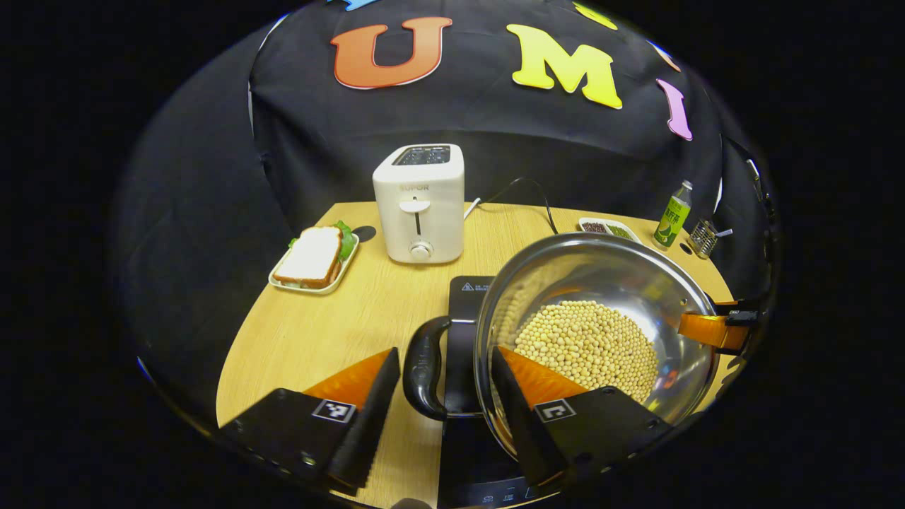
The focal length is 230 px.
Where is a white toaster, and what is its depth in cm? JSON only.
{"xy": [419, 175], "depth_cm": 25.5}
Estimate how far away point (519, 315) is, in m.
0.196
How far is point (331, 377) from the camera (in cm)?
9.3
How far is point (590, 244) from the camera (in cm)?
19.8
